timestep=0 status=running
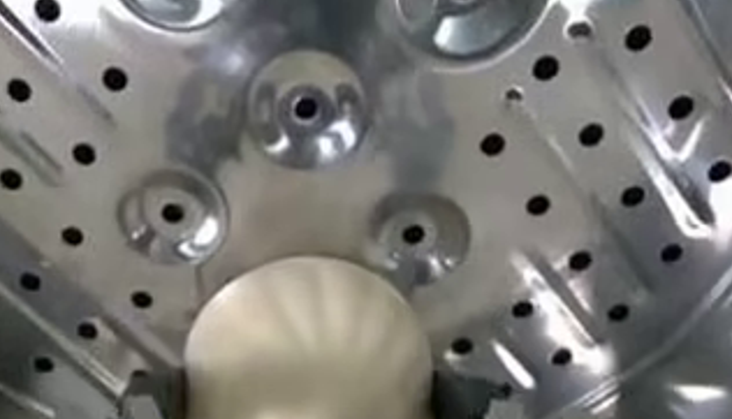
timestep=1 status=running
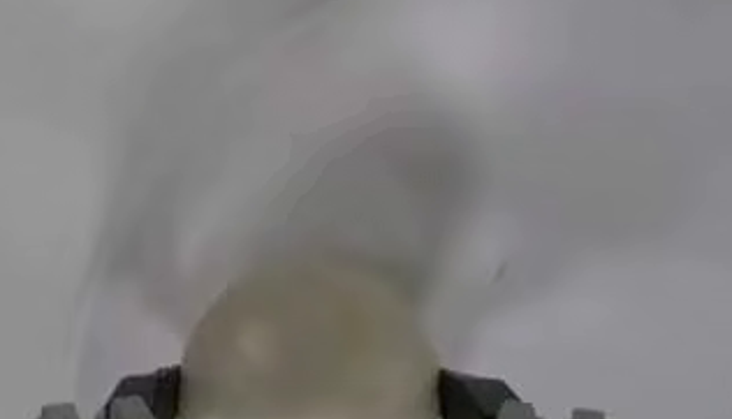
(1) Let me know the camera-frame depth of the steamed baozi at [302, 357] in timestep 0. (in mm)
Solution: about 226 millimeters
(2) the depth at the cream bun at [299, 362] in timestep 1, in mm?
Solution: about 228 millimeters
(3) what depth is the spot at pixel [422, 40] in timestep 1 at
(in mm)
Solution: about 262 millimeters
